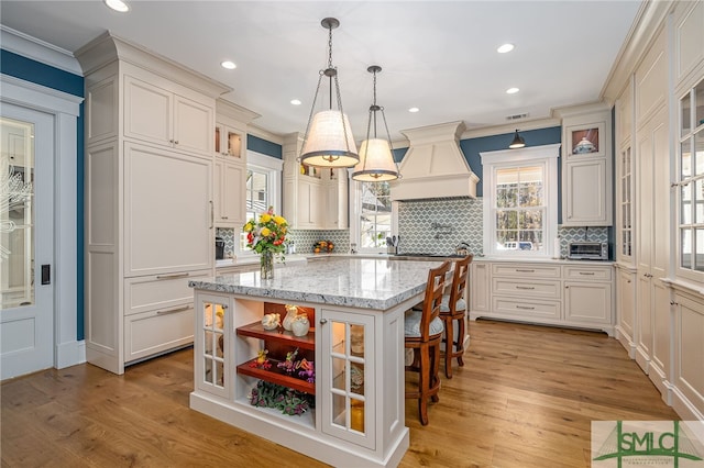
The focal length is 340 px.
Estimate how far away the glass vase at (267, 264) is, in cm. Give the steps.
Opposite edges: (266, 250), (266, 279)
Actual size ≈ 20.4 cm
Size in the image = 279 − 250 = 29 px
Distance from the camera = focal length × actual size / size in the image = 340 × 20.4 / 29 = 239.2 cm
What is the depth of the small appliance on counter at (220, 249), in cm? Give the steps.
Opposite edges: (220, 237), (220, 260)
Actual size ≈ 29.4 cm
Size in the image = 260 − 237 = 23 px
Distance from the camera = focal length × actual size / size in the image = 340 × 29.4 / 23 = 434.6 cm
